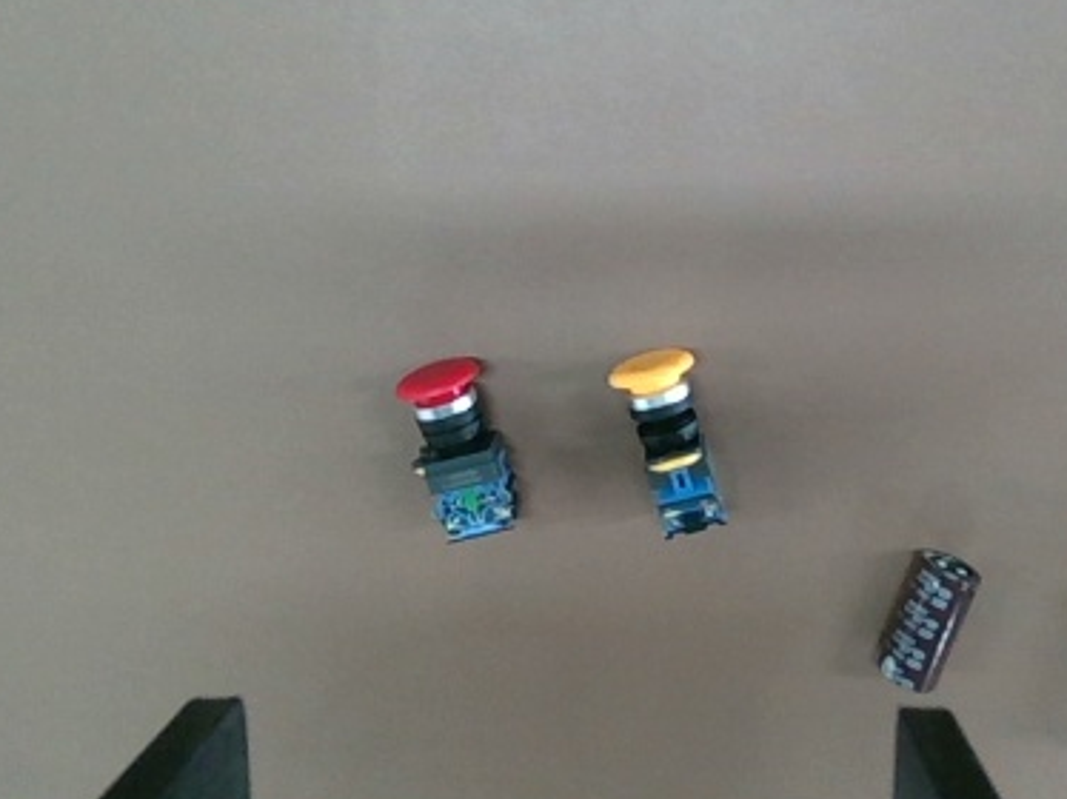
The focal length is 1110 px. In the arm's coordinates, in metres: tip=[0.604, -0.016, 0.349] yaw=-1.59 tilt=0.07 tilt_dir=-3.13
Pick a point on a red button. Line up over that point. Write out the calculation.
Red button: at (435, 383)
Where the gripper would land: (621, 318)
Error right in the image: about -0.083 m
Error up in the image: about -0.025 m
Image right, in the arm's axes = (cos(yaw), sin(yaw)) = (cos(-1.59), sin(-1.59)) = (-0.019, -1.000)
Image up, in the arm's axes = (-sin(yaw), cos(yaw)) = (1.000, -0.019)
Move = error right * image right + error up * image up = -0.083 * (-0.019, -1.000) + (-0.025) * (1.000, -0.019) = (-0.023, 0.083) m
Goal = tip + move = (0.604, -0.016) + (-0.023, 0.083) = (0.581, 0.067) m
Distance to move = sqrt((-0.023)^2 + 0.083^2) = 0.086 m
Lined up before the move (within 0.02 m)? 0.086 >= 0.02, so no
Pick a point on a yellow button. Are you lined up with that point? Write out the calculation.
Yellow button: at (651, 372)
Where the gripper would land: (621, 318)
Error right in the image: about 0.013 m
Error up in the image: about -0.019 m
Image right, in the arm's axes = (cos(yaw), sin(yaw)) = (cos(-1.59), sin(-1.59)) = (-0.019, -1.000)
Image up, in the arm's axes = (-sin(yaw), cos(yaw)) = (1.000, -0.019)
Move = error right * image right + error up * image up = 0.013 * (-0.019, -1.000) + (-0.019) * (1.000, -0.019) = (-0.019, -0.013) m
Goal = tip + move = (0.604, -0.016) + (-0.019, -0.013) = (0.585, -0.029) m
Distance to move = sqrt((-0.019)^2 + (-0.013)^2) = 0.023 m
Lined up (within 0.02 m)? 0.023 >= 0.02, so no
